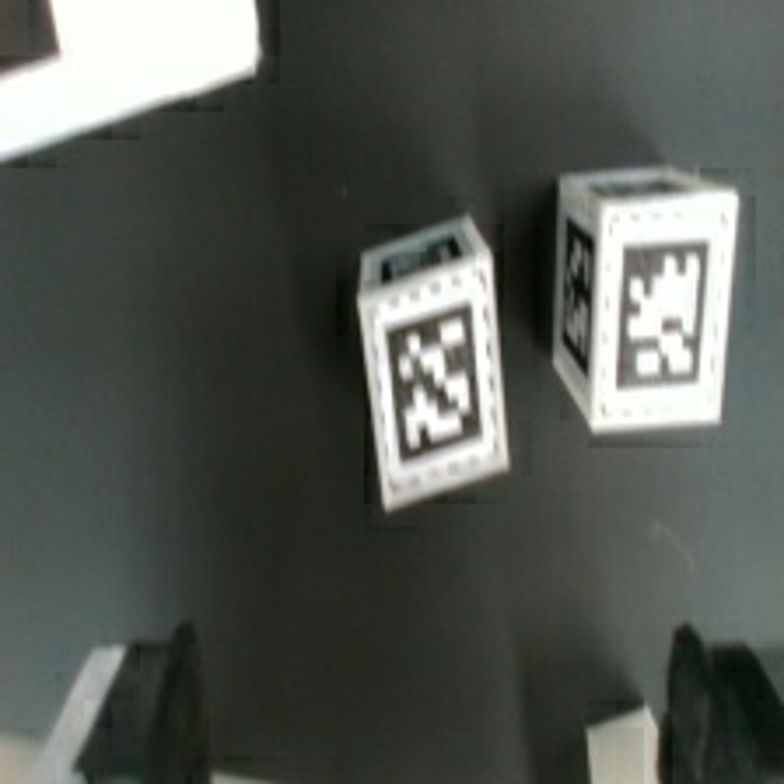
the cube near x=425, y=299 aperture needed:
3 cm.
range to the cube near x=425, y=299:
12 cm.
